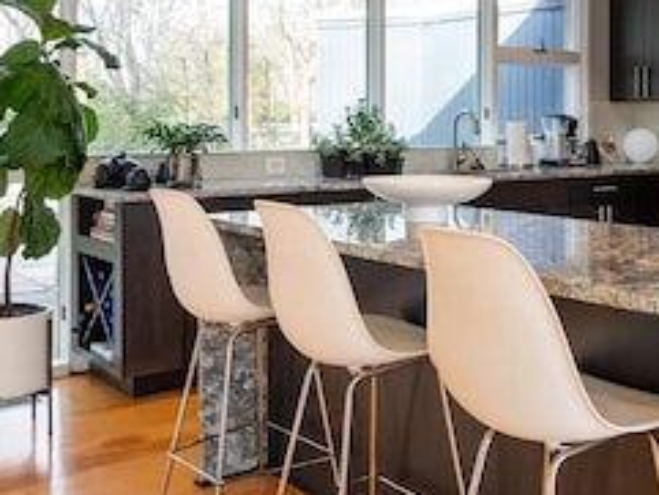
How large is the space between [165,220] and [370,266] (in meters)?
0.65

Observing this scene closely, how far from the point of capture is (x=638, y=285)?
186cm

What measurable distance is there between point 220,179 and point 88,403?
1401mm

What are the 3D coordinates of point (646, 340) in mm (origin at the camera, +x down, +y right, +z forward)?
(199, 701, 2091)

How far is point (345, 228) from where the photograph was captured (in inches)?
111

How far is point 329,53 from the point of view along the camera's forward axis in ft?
18.5

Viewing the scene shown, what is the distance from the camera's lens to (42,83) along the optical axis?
3655 mm

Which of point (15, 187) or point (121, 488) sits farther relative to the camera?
point (15, 187)

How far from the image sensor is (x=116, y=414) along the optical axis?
414cm

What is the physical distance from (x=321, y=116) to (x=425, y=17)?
109 cm

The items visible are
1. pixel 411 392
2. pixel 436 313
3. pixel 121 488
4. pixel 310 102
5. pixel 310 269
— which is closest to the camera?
pixel 436 313

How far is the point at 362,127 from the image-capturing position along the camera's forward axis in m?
5.45

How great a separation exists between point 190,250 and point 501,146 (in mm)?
3992

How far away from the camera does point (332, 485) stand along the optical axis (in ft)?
10.3

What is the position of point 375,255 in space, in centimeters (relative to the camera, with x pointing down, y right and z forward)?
(1, 12, 241)

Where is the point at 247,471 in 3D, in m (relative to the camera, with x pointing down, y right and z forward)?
(0.77, -0.28, 3.41)

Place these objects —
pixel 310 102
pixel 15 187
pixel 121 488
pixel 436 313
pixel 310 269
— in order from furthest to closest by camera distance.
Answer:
pixel 310 102
pixel 15 187
pixel 121 488
pixel 310 269
pixel 436 313

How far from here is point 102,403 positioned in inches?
169

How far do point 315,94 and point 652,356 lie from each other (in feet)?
12.4

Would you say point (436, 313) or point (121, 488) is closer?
point (436, 313)

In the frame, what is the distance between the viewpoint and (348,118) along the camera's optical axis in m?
5.50

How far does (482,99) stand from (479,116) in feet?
0.38

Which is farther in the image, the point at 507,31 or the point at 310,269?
the point at 507,31
